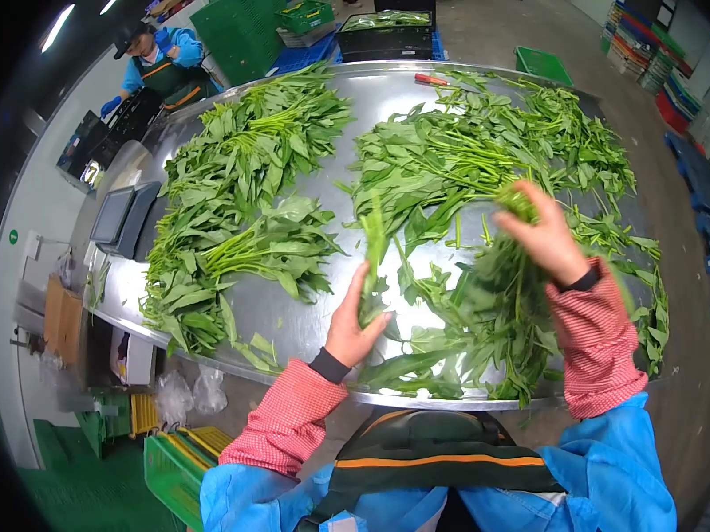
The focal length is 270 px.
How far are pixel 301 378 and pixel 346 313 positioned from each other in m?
0.106

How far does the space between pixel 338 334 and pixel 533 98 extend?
3.036 ft

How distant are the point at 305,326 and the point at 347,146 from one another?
0.500 m

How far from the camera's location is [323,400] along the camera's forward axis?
320mm

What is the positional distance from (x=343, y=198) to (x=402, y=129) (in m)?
0.249

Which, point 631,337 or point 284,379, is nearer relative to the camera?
point 631,337

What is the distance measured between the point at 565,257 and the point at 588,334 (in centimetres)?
9.1

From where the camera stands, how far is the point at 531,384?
430mm

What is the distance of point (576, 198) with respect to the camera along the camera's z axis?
545 millimetres

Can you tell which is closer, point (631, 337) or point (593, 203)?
point (631, 337)

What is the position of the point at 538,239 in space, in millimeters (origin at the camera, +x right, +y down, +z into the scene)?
(193, -31, 239)

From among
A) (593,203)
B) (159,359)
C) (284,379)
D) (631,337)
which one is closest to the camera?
(631,337)

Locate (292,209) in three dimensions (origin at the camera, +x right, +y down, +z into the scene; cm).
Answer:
(-15.0, -13.5, 62.4)

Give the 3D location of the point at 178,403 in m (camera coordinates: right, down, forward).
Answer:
(-1.307, 0.956, 1.467)

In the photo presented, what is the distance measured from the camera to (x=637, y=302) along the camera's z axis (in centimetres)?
39.7

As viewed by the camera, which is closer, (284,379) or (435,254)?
(284,379)

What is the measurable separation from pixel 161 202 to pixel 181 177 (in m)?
0.293

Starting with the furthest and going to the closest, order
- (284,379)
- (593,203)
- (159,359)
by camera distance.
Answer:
(159,359), (593,203), (284,379)

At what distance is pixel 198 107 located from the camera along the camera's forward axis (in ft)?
3.938

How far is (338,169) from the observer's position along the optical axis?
0.707 m

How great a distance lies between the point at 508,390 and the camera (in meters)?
0.440

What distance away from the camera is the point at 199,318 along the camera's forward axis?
59.4 cm

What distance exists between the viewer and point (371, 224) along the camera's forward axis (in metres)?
0.347
